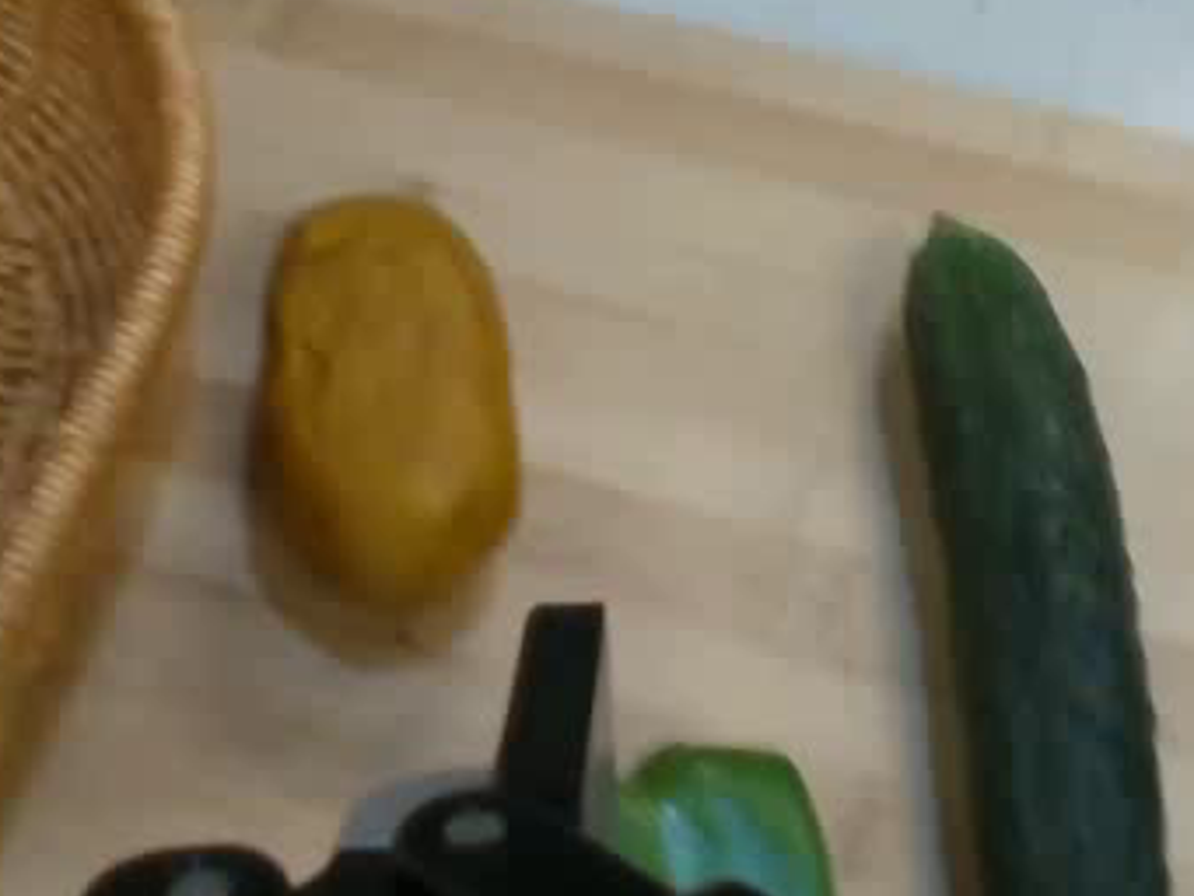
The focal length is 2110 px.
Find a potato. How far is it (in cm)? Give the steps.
Pixel: (390, 397)
Edges: (371, 201), (405, 609)
Size in pixels = √((405 − 371)² + (609 − 201)²) = 409 px
Physical size ≈ 8.8 cm
Distance = focal length × physical size / size in pixels = 2110 × 8.8 / 409 = 45.4 cm
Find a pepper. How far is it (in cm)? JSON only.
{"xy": [730, 827], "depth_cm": 40.6}
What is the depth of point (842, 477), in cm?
48.7
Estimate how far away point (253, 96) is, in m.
0.548
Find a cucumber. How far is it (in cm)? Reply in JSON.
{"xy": [1045, 666], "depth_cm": 42.1}
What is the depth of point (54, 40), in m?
0.506
